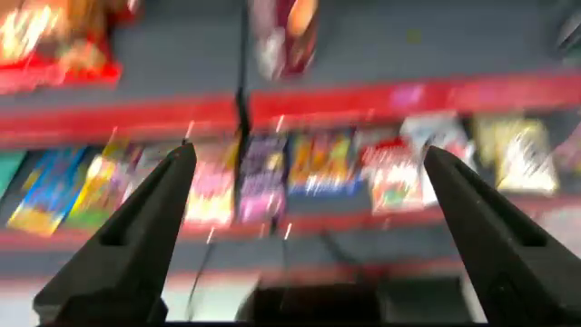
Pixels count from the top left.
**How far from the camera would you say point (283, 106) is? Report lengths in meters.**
0.344

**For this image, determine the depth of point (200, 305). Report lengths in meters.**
1.061

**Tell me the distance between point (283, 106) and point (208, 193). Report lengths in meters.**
0.421

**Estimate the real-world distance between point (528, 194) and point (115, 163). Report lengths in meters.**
1.003

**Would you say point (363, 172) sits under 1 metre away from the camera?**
yes

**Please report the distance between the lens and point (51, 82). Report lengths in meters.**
0.368

